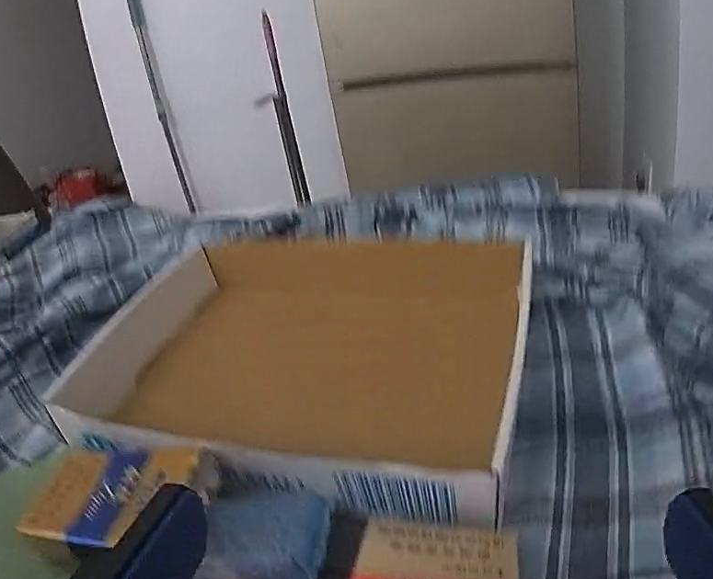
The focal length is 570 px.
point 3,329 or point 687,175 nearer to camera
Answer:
point 3,329
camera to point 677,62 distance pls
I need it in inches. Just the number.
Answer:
41.5
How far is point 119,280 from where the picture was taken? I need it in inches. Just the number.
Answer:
17.3
